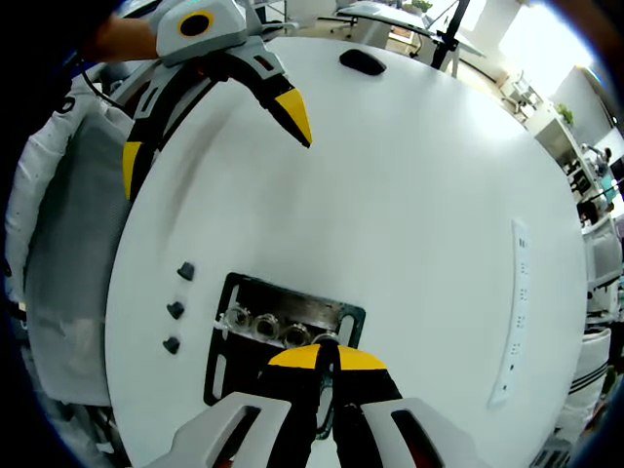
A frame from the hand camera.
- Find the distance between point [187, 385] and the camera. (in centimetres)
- 16 centimetres
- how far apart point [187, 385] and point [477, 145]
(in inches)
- 22 inches
